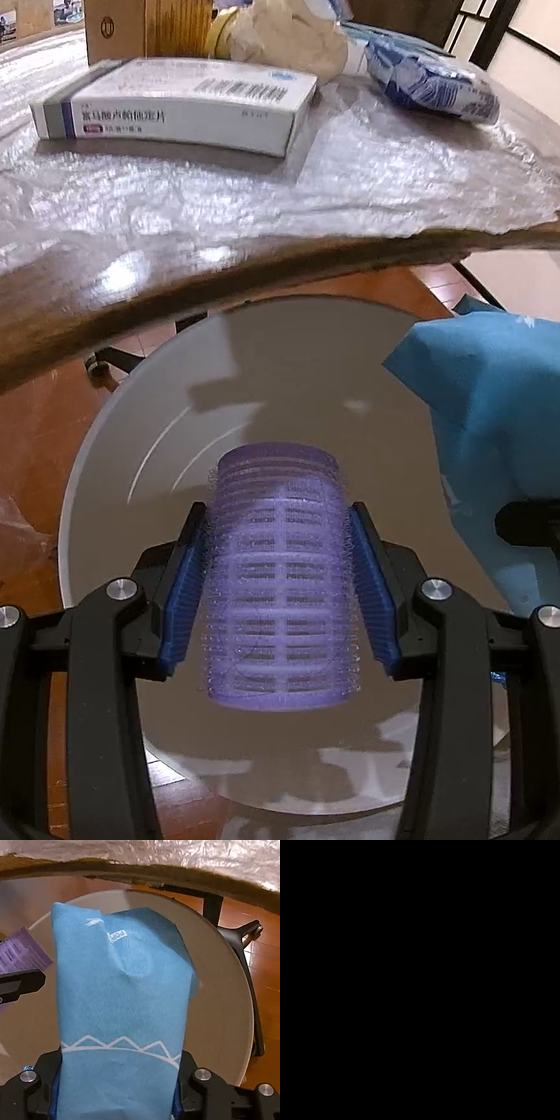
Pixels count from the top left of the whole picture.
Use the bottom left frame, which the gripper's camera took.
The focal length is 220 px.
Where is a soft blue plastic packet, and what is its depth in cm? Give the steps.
Pixel: (119, 1013)
Edges: (58, 1036), (183, 1043)
Span in the image = sqrt((183 - 58)^2 + (1043 - 1036)^2) = 125 px
True span ≈ 4.8 cm
Depth = focal length * true span / span in the image = 220 * 4.8 / 125 = 8.4 cm
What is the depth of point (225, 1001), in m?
0.165
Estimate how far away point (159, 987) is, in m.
0.081
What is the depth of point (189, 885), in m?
0.085
